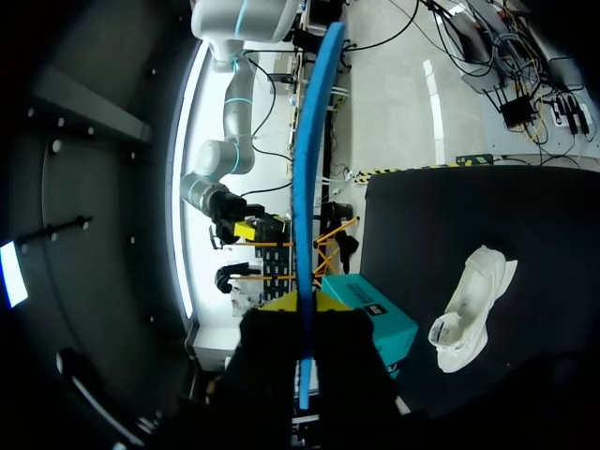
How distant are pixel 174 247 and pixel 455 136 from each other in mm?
3699

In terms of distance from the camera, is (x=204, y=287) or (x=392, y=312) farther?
(x=204, y=287)

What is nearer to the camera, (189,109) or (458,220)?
(458,220)

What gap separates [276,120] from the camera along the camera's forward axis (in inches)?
116.23

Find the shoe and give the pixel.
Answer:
(471, 310)

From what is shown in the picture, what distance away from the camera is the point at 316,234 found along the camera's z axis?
3.425 meters

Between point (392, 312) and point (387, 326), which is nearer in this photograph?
point (387, 326)

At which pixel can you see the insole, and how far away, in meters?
(311, 169), 0.074 meters

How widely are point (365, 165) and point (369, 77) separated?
45.34 inches

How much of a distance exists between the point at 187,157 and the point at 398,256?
133.48 inches

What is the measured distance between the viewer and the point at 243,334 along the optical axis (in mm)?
68

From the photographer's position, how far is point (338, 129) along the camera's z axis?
2.890m

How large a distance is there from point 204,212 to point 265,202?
2.745m

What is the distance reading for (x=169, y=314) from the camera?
104.59 inches

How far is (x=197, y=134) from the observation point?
2.743 meters

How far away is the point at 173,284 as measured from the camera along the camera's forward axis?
8.810 ft

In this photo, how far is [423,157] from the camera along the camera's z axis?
1274 millimetres

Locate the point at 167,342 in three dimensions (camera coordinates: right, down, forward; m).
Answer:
(-2.494, 2.220, 2.427)

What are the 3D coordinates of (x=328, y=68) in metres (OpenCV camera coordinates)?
(0.010, -0.061, 0.062)
